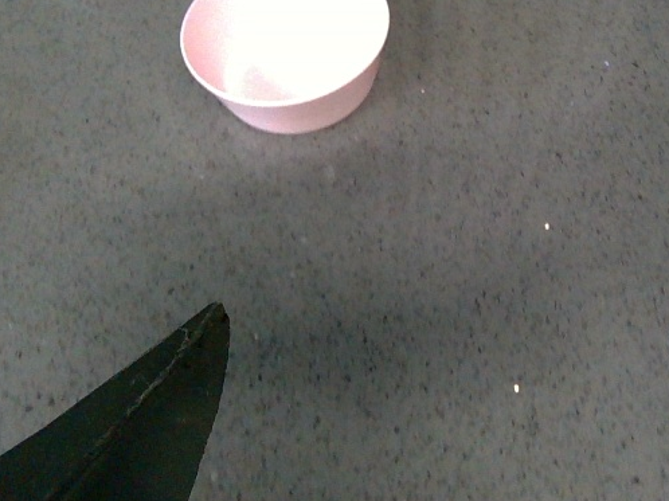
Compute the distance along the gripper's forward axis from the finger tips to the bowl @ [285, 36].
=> approximately 28 cm
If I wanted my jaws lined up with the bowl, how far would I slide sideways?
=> 9 cm left
